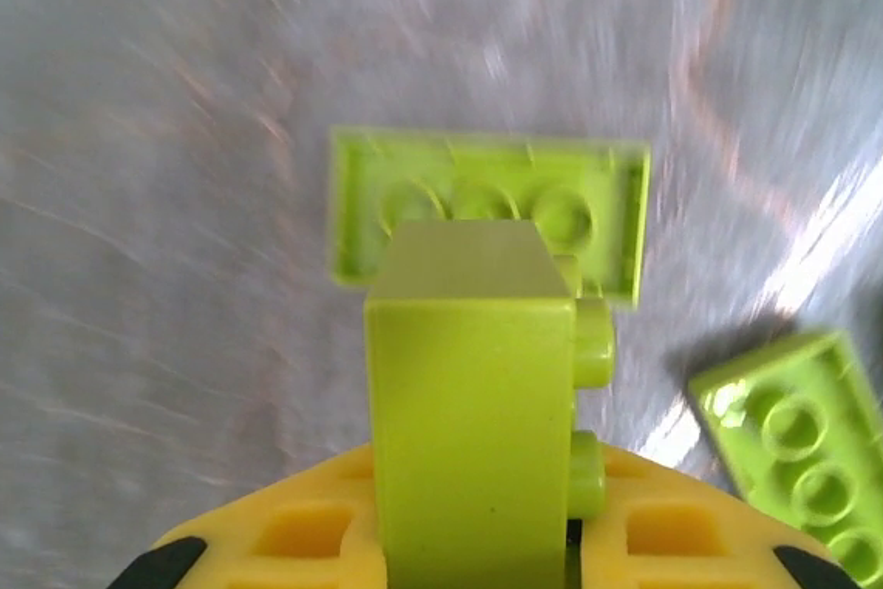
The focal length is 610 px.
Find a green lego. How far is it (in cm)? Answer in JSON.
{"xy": [580, 189], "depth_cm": 12.8}
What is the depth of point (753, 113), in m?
0.133
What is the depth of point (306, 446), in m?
0.146
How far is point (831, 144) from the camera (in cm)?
13.3
